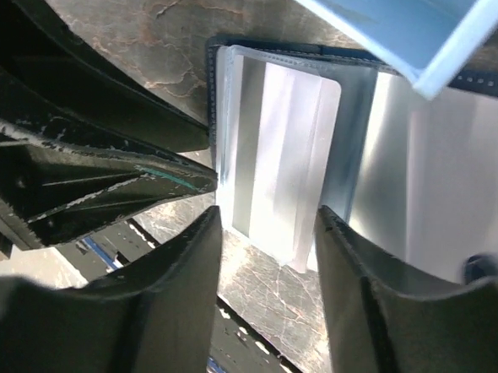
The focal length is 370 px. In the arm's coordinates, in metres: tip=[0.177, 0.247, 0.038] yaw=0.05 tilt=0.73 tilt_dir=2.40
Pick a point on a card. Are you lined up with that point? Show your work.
Card: at (289, 154)
Going straight down, the gripper lands at: (285, 200)
Error right in the picture ~ 0.002 m
Error up in the picture ~ 0.022 m
Picture right, in the arm's axes = (cos(yaw), sin(yaw)) = (cos(0.05), sin(0.05)) = (0.999, 0.050)
Picture up, in the arm's axes = (-sin(yaw), cos(yaw)) = (-0.050, 0.999)
Move = error right * picture right + error up * picture up = 0.002 * (0.999, 0.050) + 0.022 * (-0.050, 0.999) = (0.001, 0.022) m
Goal = tip + move = (0.177, 0.247) + (0.001, 0.022) = (0.178, 0.269) m
Length of the move = sqrt(0.001**2 + 0.022**2) = 0.022 m
Lined up (within 0.02 m)? 0.022 >= 0.02, so no
